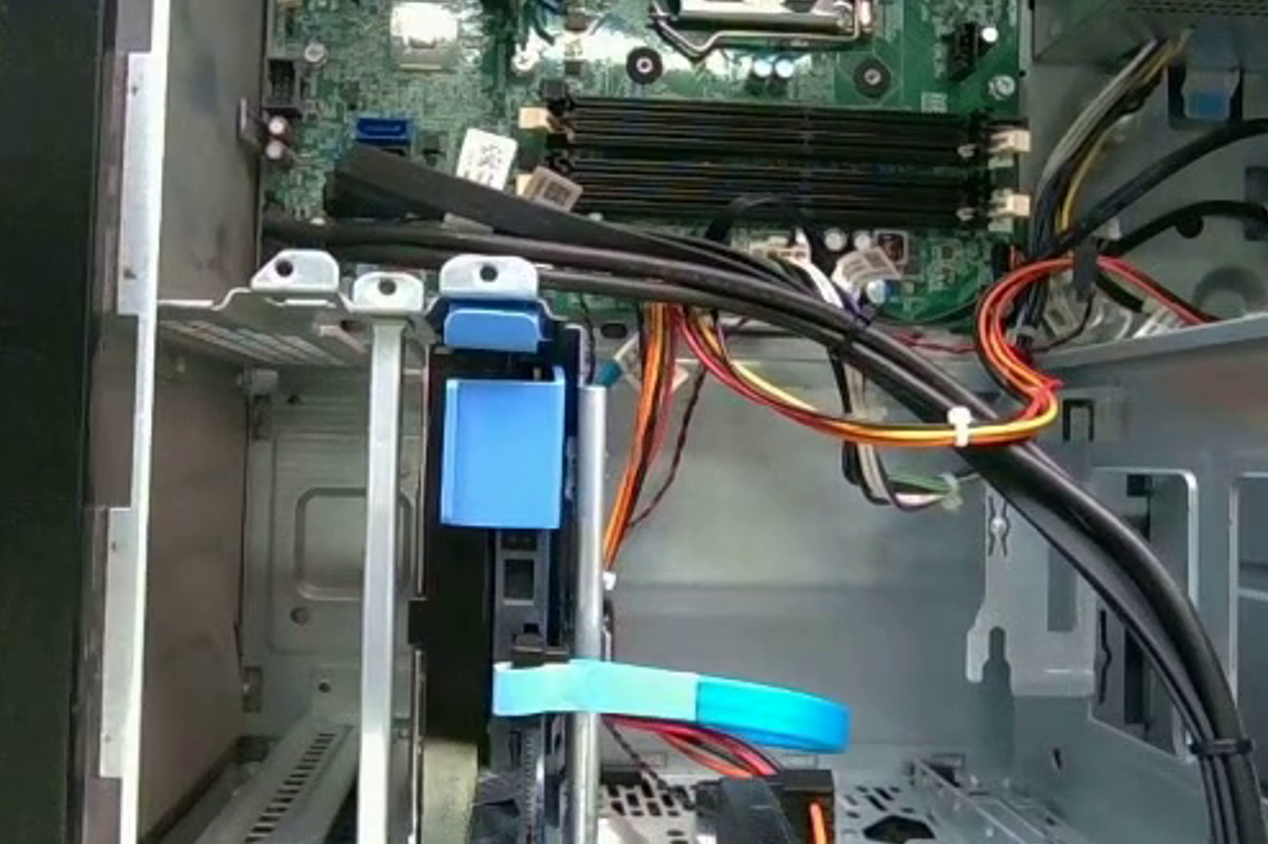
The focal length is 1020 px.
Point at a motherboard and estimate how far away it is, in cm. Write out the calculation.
Location: (663, 8)
Edges: (269, 23), (1021, 59)
Apparent span = sqrt((1021 - 269)^2 + (59 - 23)^2) = 753 px
Actual span: about 24.5 cm
Depth = focal length * actual span / apparent span = 1020 * 24.5 / 753 = 33.2 cm
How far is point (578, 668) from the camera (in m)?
0.17
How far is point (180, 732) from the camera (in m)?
0.25
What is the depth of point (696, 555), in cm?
33.7
